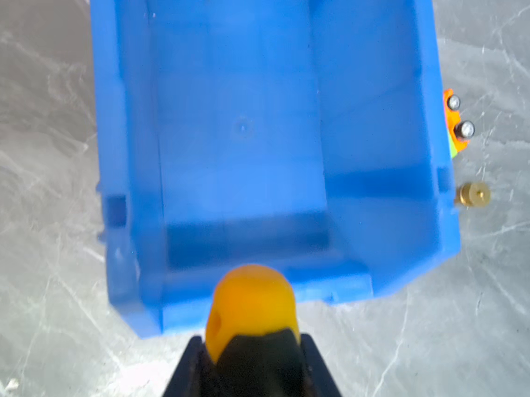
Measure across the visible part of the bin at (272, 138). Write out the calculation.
Actual size ≈ 15.0 cm
Edges: (97, 120), (441, 83)
Size in pixels = √((441 - 97)² + (120 - 83)²) = 346 px
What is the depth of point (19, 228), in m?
0.210
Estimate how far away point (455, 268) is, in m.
0.274
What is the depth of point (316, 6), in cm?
24.2
